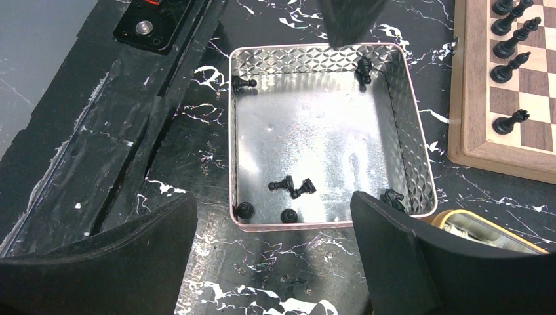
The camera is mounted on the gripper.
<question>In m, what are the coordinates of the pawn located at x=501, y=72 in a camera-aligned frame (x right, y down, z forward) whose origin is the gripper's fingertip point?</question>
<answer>(0.230, -0.109, 0.138)</answer>
